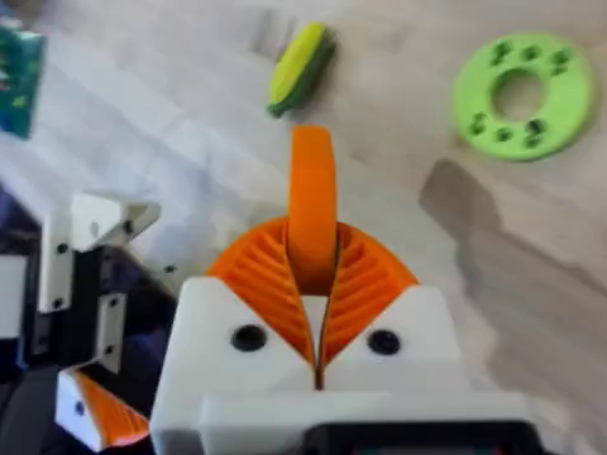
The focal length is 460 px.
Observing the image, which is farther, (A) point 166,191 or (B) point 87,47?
(B) point 87,47

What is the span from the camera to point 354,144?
402 millimetres

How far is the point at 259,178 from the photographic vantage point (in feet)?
1.509

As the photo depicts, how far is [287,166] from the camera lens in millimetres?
441

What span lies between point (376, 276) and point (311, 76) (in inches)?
11.32

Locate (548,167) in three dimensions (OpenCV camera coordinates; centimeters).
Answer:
(16.9, -4.2, 31.7)

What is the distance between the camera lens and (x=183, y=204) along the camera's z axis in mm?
521

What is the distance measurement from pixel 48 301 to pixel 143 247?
24.8cm

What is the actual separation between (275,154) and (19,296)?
9.53 inches

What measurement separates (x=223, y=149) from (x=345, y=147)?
0.482 ft

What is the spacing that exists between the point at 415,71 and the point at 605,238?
0.186m

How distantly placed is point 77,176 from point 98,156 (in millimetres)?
54

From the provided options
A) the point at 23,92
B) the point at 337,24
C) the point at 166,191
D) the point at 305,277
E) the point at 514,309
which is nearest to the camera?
the point at 305,277

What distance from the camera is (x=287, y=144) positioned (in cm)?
44.1

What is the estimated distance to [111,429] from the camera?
314 millimetres

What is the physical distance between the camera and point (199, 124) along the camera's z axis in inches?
20.05

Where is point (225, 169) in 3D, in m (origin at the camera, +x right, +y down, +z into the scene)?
(-0.082, -0.061, 0.487)

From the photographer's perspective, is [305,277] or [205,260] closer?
[305,277]

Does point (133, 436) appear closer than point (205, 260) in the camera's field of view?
Yes

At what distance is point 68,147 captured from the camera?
0.654 m

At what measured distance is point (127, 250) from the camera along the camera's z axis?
0.579m

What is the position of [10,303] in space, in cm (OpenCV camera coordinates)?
(-20.2, 5.3, 32.2)

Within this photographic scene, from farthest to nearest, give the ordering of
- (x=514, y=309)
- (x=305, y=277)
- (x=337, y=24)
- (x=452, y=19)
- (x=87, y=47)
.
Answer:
(x=87, y=47), (x=337, y=24), (x=452, y=19), (x=514, y=309), (x=305, y=277)
